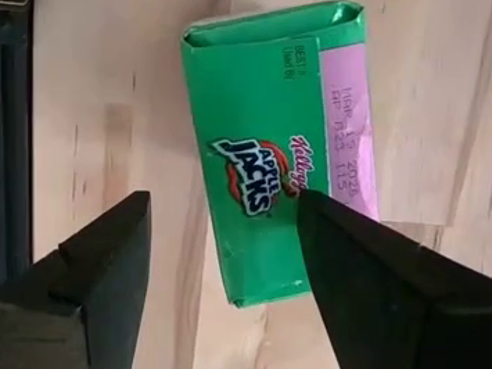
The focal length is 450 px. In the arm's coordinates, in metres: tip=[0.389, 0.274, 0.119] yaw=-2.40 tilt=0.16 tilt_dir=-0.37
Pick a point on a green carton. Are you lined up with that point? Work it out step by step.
Green carton: pixel (273, 63)
Where the gripper would land: (232, 206)
Offset right in the picture ~ 0.008 m
Offset up in the picture ~ 0.034 m
Picture right, in the arm's axes = (cos(yaw), sin(yaw)) = (cos(-2.40), sin(-2.40)) = (-0.737, -0.675)
Picture up, in the arm's axes = (-sin(yaw), cos(yaw)) = (0.675, -0.737)
Move = offset right * picture right + offset up * picture up = 0.008 * (-0.737, -0.675) + 0.034 * (0.675, -0.737) = (0.017, -0.030) m
New position = tip + move = (0.389, 0.274) + (0.017, -0.030) = (0.406, 0.244) m
Length of the move = sqrt(0.017**2 + (-0.030)**2) = 0.034 m
Lined up (within 0.02 m)? 0.034 >= 0.02, so no
